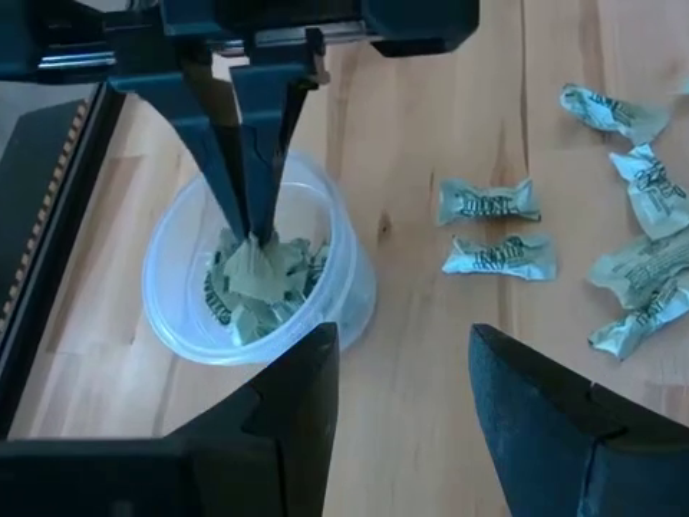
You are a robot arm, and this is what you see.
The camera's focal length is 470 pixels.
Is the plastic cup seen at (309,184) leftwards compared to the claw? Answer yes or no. yes
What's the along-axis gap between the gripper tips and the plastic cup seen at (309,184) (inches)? 5.0 inches
